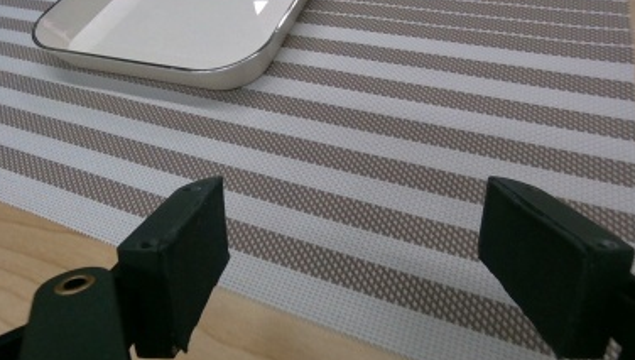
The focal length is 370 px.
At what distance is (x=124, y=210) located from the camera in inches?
6.25

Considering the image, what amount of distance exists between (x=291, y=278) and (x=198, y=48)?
0.492 feet

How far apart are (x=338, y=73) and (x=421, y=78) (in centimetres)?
4.1

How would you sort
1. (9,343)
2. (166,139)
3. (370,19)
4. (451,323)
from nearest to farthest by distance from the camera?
(9,343) < (451,323) < (166,139) < (370,19)

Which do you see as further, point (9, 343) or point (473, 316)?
point (473, 316)

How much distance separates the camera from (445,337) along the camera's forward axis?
115 millimetres

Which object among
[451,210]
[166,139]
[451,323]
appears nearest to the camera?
[451,323]

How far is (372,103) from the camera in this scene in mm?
171

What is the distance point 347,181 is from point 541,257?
0.086m

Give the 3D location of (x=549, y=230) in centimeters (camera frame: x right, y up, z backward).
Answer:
(4.5, -1.0, -7.0)

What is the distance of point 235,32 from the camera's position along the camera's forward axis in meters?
0.216

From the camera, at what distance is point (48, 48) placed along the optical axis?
200 millimetres

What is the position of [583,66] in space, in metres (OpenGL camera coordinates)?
(0.123, 0.052, -0.165)

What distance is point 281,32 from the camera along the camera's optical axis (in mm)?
189

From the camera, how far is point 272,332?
4.87 inches

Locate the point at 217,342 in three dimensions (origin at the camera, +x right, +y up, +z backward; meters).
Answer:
(-0.034, -0.055, -0.124)

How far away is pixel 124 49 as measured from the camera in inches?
8.76

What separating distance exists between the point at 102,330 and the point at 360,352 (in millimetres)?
84

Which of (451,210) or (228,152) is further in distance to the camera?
(228,152)

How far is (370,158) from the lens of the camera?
0.155 m

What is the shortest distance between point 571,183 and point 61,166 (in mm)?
224

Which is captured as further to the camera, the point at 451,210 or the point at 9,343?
the point at 451,210

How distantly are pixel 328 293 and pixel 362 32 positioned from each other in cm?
14.2
